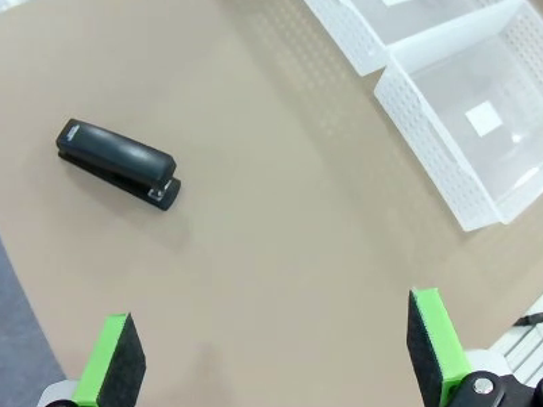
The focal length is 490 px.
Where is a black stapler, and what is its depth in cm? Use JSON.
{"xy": [133, 166], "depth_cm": 40.5}
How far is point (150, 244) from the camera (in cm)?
44.2
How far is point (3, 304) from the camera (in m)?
1.241
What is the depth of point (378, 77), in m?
0.555
